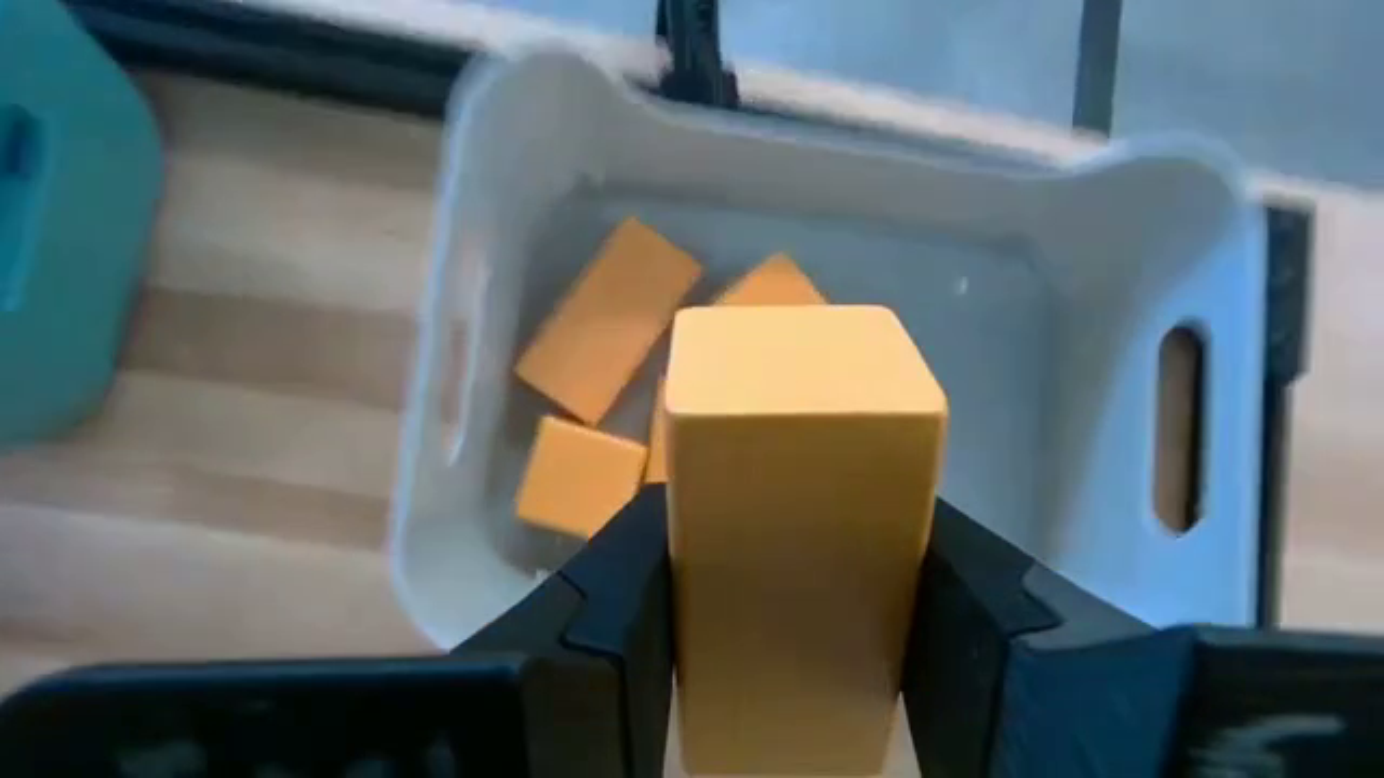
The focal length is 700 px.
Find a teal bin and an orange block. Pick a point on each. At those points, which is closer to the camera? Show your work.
Teal bin: pixel (78, 130), depth ≈ 18.1 cm
Orange block: pixel (613, 314), depth ≈ 22.1 cm
Compare the depths: 18.1 < 22.1
Closer to the camera: teal bin
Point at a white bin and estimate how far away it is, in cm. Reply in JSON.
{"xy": [1041, 269], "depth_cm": 24.6}
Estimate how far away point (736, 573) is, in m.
0.079
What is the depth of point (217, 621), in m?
0.218
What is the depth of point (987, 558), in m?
0.077
